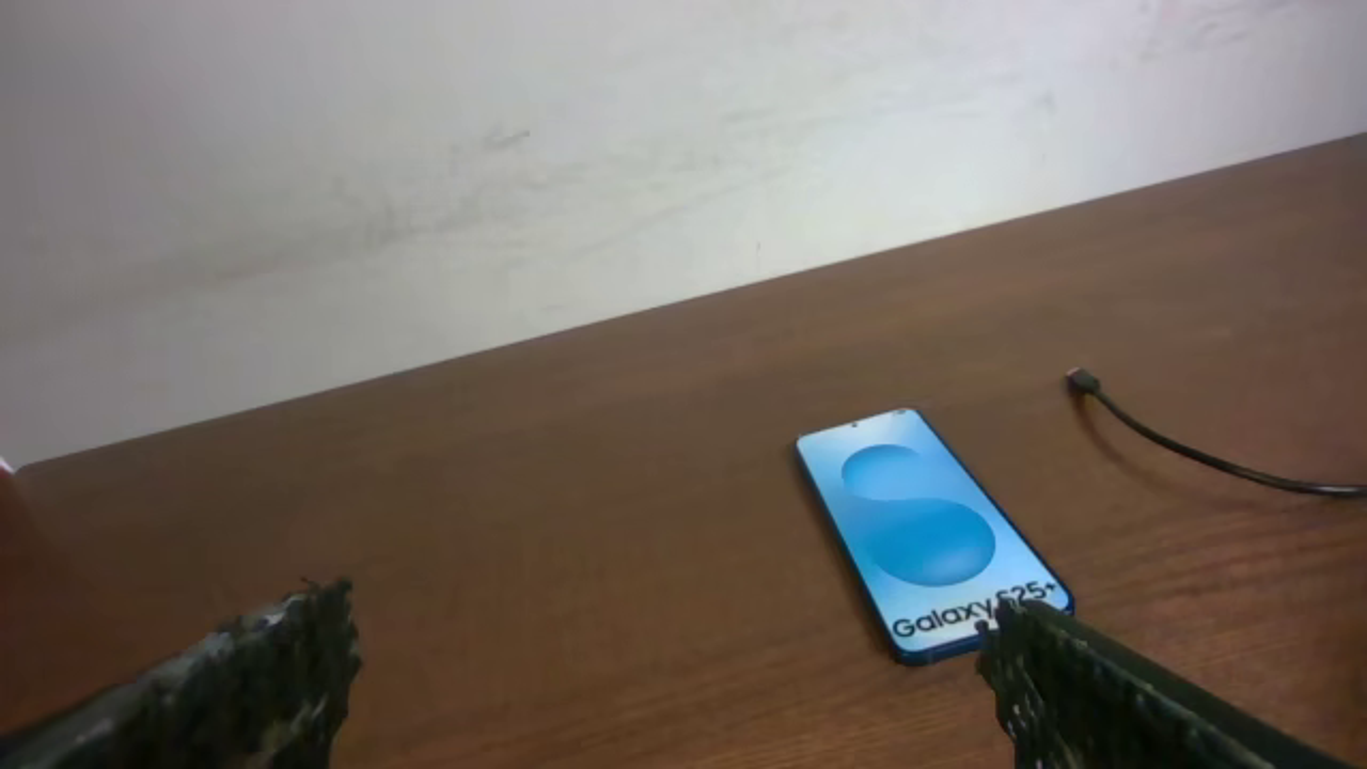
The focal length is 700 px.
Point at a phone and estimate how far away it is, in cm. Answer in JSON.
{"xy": [947, 562], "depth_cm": 30.5}
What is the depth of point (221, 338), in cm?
59.4
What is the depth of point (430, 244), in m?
0.579
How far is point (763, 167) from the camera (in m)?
0.585
